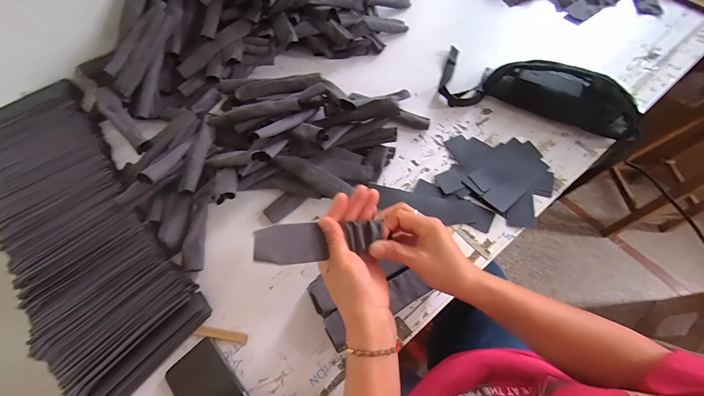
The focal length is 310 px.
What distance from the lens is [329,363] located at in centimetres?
45.4

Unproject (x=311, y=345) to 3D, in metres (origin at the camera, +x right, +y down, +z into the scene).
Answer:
(-0.061, 0.224, 0.465)

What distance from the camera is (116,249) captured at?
19.72 inches

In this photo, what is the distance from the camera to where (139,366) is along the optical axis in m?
0.451

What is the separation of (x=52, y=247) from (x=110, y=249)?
99 millimetres

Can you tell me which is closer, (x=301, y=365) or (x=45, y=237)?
(x=301, y=365)

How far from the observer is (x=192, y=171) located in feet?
1.792

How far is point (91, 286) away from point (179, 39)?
1.706 feet

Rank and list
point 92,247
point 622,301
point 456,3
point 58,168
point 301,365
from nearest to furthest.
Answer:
1. point 301,365
2. point 92,247
3. point 58,168
4. point 456,3
5. point 622,301

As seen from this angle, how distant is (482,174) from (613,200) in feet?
4.070

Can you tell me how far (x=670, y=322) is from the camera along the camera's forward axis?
38.91 inches

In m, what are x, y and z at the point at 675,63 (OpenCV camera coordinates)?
(0.766, -0.319, 0.724)

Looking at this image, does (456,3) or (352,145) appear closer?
(352,145)

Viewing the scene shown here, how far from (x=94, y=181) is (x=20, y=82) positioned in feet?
1.225

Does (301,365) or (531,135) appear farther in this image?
(531,135)

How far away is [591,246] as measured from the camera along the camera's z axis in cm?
127.2

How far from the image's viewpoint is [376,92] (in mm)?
730

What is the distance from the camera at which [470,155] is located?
613mm

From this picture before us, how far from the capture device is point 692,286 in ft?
3.854

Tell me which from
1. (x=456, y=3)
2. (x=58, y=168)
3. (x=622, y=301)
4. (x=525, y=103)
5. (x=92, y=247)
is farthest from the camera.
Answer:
(x=622, y=301)

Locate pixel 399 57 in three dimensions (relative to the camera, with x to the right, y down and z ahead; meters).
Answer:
(0.117, -0.345, 0.750)

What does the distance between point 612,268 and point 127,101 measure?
1715mm

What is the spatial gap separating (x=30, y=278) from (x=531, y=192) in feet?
2.794
